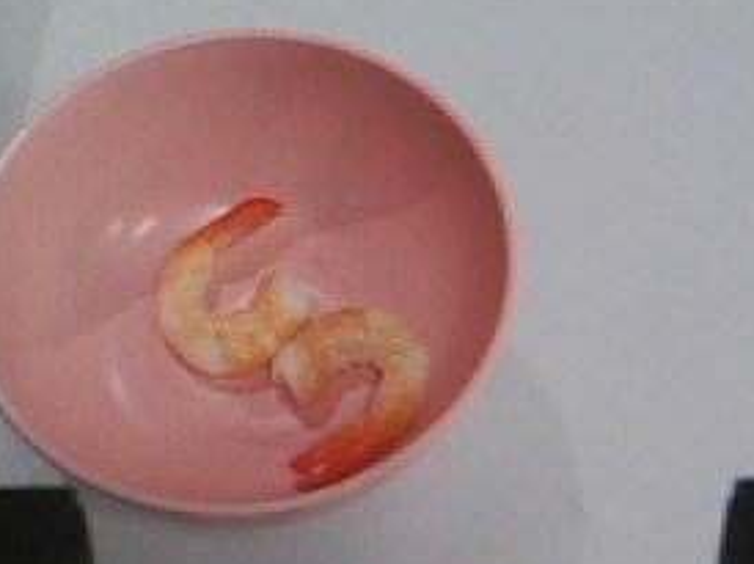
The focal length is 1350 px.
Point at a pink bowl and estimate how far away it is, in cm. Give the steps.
Pixel: (199, 125)
Edges: (238, 34), (238, 515)
Span in the image = 515 - 34 = 481 px
Physical span ≈ 12.6 cm
Depth = focal length * physical span / span in the image = 1350 * 12.6 / 481 = 35.4 cm
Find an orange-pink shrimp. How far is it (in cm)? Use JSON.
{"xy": [350, 337], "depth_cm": 37.0}
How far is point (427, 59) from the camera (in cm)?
43.8
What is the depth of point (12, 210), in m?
0.34
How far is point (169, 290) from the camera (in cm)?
37.8
